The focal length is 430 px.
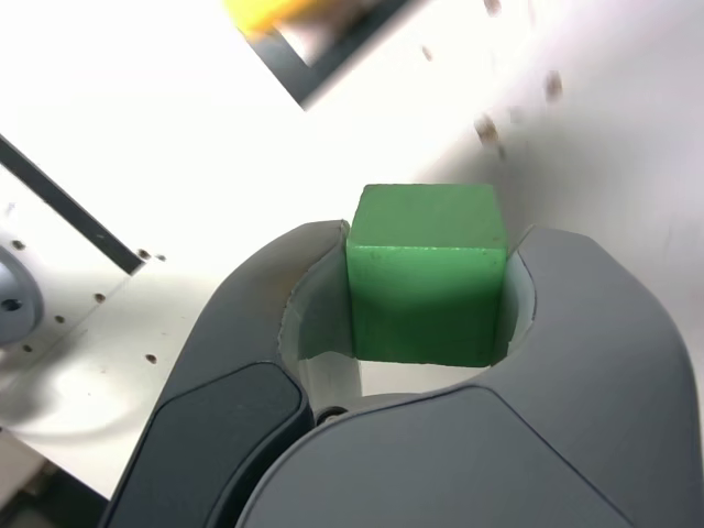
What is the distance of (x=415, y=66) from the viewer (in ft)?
0.763

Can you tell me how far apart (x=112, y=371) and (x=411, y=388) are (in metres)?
0.264

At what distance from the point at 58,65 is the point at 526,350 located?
1.015ft

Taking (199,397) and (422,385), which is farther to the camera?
(422,385)

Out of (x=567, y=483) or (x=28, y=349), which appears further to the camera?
(x=28, y=349)

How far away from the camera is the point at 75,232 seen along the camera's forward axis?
1.031 ft

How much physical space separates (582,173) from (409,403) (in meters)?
0.236

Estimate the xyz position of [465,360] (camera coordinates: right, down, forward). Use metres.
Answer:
(0.030, 0.024, 0.110)

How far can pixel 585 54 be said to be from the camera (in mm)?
219

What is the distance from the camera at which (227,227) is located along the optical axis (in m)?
0.295

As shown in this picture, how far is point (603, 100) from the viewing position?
0.228 metres

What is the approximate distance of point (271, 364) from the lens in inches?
2.94

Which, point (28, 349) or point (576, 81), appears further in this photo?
point (28, 349)

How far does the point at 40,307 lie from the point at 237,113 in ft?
0.800

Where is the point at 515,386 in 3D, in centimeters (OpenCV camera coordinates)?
(2.4, 1.8, 6.2)

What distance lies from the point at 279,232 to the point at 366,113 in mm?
98

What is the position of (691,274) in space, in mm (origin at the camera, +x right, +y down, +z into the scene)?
(215, 6, 267)

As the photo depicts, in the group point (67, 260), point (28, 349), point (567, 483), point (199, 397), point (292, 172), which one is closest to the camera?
point (567, 483)

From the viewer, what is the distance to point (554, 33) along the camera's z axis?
217mm

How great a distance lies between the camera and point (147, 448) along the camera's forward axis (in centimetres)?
6.4

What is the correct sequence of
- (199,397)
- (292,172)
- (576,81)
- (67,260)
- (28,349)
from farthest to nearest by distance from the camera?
(28,349)
(67,260)
(292,172)
(576,81)
(199,397)

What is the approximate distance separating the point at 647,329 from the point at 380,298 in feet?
0.181

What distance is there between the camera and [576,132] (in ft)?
0.778
